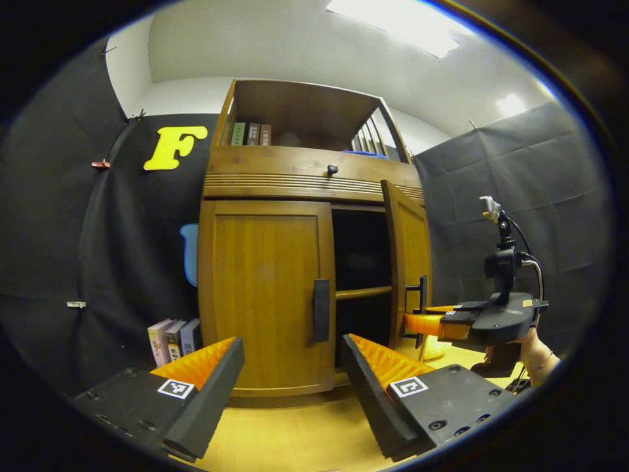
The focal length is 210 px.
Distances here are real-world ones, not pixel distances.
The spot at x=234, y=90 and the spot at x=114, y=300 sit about 107.2 centimeters from each other.
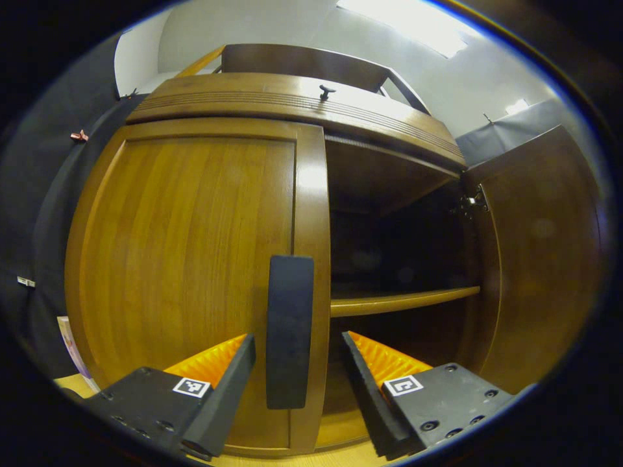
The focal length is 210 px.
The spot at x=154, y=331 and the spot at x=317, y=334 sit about 14.2 centimeters from each other.
